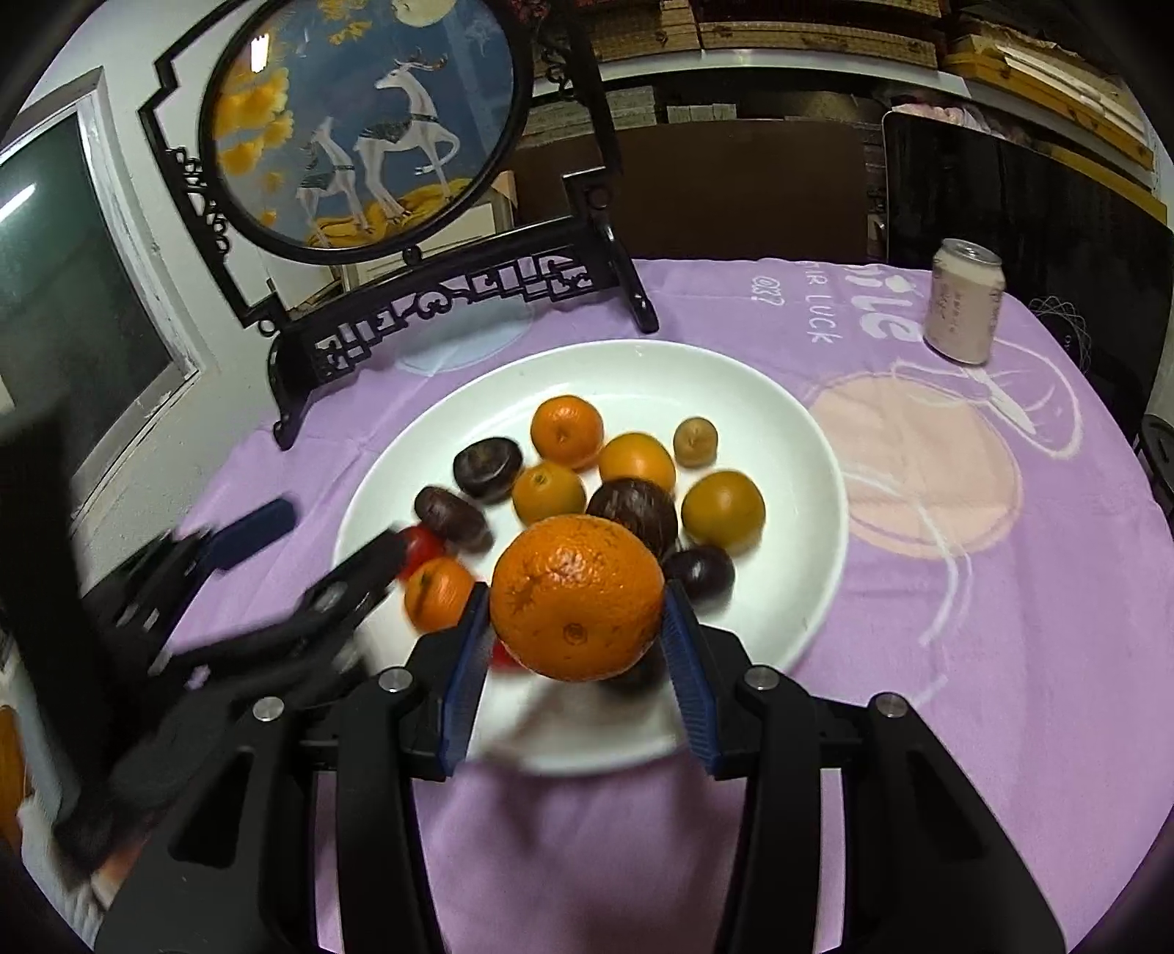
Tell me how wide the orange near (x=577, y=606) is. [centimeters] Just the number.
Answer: 4.4
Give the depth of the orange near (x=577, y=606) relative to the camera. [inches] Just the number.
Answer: 4.0
